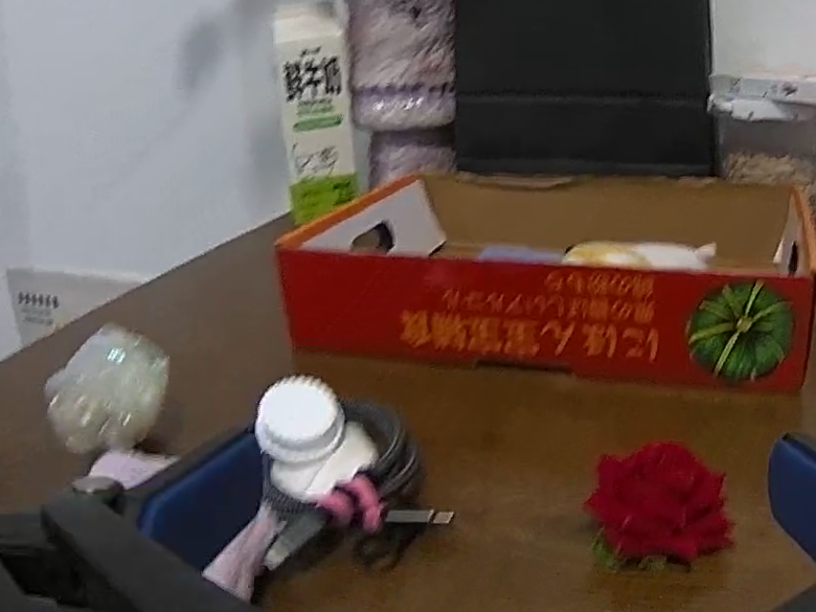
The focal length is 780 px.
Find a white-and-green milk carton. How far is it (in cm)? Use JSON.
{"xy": [314, 118], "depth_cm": 78.5}
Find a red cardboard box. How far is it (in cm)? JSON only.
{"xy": [546, 325], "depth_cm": 44.2}
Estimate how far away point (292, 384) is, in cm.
35.7
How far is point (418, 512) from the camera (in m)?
0.31
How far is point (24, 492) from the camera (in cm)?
33.0
